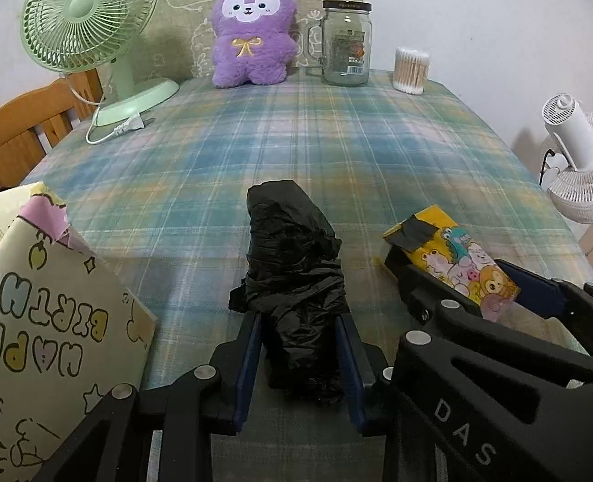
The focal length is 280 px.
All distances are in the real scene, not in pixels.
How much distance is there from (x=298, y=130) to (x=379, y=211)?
5.39 inches

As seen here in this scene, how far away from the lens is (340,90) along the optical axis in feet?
1.200

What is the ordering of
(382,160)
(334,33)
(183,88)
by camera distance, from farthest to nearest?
(183,88)
(334,33)
(382,160)

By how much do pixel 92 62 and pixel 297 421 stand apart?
0.473 metres

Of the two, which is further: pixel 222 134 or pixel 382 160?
pixel 222 134

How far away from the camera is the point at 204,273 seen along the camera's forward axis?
15.9 centimetres

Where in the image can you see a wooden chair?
(21, 145)

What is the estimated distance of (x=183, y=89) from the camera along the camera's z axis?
1.363ft

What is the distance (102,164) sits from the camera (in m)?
0.260

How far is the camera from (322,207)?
7.57 inches

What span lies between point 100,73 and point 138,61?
0.349 ft

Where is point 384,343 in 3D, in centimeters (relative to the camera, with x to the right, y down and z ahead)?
(4.4, 5.1, 12.7)

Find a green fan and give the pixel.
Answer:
(89, 22)

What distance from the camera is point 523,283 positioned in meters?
0.112

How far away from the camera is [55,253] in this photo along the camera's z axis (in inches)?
2.54

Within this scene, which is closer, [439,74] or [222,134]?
[222,134]

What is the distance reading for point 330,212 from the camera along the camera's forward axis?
0.189 m

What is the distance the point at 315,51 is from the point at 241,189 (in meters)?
0.380

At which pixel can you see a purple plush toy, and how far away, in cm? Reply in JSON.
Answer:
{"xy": [252, 31], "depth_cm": 32.8}

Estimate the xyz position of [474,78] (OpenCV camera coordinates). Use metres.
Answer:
(0.379, -0.349, 0.430)
